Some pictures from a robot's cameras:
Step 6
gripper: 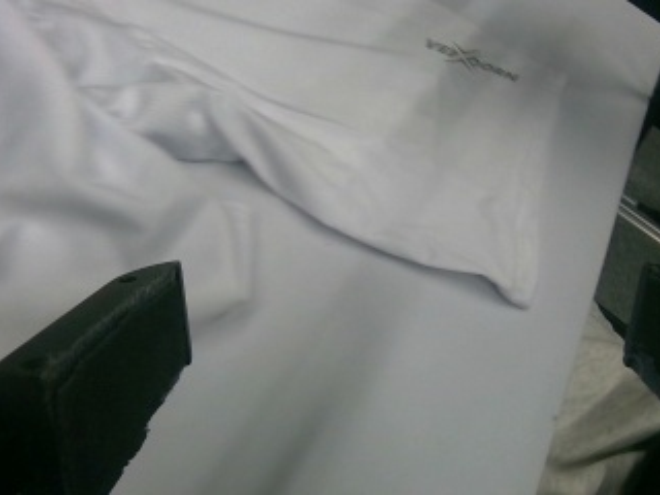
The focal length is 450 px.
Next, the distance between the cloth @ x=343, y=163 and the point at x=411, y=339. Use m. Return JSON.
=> {"answer_m": 0.094}
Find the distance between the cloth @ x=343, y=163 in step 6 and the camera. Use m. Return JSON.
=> {"answer_m": 0.230}
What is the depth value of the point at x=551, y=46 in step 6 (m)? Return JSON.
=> {"answer_m": 0.323}
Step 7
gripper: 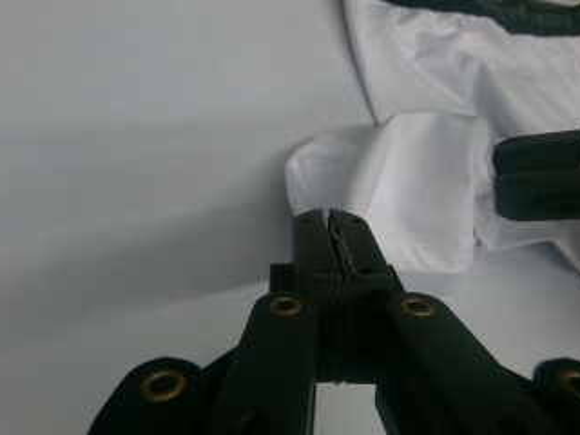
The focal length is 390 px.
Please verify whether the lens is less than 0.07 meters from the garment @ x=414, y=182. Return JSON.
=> {"answer": false}
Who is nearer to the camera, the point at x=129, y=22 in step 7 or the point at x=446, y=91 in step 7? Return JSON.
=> {"answer": "point at x=129, y=22 in step 7"}
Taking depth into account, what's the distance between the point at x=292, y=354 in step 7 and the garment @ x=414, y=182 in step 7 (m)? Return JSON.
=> {"answer_m": 0.123}
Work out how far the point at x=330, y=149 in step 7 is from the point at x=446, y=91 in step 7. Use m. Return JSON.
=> {"answer_m": 0.120}
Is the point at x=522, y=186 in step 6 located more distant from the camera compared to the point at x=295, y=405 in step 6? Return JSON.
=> {"answer": true}
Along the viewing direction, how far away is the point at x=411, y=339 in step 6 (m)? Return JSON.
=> {"answer_m": 0.196}
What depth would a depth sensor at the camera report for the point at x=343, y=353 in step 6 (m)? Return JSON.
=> {"answer_m": 0.186}
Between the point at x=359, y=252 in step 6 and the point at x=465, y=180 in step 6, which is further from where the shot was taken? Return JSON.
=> {"answer": "point at x=465, y=180 in step 6"}
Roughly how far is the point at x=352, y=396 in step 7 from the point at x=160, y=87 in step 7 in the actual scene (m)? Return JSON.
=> {"answer_m": 0.163}
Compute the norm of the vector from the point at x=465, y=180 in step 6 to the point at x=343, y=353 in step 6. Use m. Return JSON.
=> {"answer_m": 0.121}
